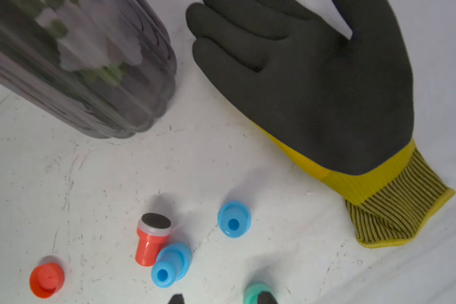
- What's the grasp width for the red cap at pixel (47, 274)? Tell me briefly.
- Something like 1.2 in.
